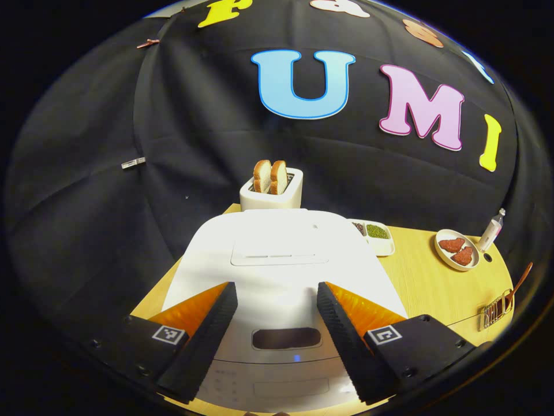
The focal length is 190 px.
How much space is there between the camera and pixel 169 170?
2.180ft

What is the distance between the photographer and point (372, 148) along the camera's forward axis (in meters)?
0.517

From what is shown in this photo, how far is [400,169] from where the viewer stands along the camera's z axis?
0.518 meters

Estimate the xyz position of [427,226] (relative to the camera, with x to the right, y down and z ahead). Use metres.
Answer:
(0.628, 0.083, 0.577)

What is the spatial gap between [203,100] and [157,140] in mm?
267

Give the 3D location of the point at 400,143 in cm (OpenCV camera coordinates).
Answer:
(41.0, -24.5, 47.6)

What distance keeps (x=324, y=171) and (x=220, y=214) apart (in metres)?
0.470

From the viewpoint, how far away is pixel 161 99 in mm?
509

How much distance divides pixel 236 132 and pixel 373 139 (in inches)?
18.21

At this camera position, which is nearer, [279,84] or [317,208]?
[279,84]

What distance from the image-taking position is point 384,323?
0.077 meters

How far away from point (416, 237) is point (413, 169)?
10.53 inches

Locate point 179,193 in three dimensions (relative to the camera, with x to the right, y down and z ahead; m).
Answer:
(-0.430, -0.073, 0.730)

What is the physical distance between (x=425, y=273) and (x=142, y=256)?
109.6 cm

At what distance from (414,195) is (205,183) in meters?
0.817

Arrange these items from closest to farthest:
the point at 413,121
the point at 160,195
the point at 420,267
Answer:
1. the point at 420,267
2. the point at 413,121
3. the point at 160,195

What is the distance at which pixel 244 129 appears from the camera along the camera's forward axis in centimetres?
58.1

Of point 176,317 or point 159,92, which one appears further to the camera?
point 159,92

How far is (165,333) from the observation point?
6.0cm

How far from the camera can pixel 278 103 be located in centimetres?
51.5

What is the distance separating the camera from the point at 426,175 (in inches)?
19.40

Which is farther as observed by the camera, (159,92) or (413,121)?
(159,92)

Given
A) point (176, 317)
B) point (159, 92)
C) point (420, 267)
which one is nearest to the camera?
point (176, 317)
